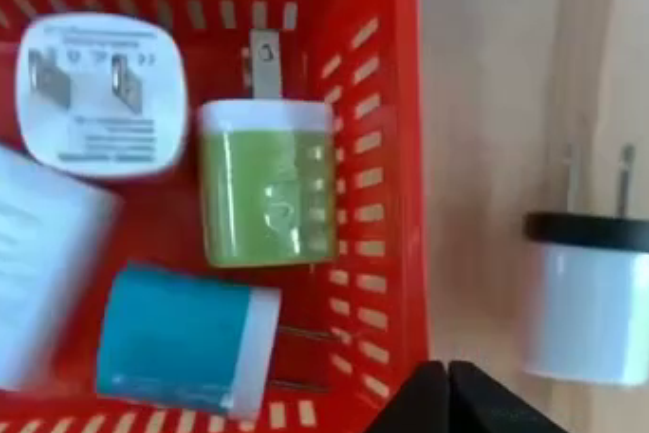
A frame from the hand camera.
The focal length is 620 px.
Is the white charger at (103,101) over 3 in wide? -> Nope.
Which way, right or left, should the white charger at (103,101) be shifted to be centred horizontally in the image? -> Right.
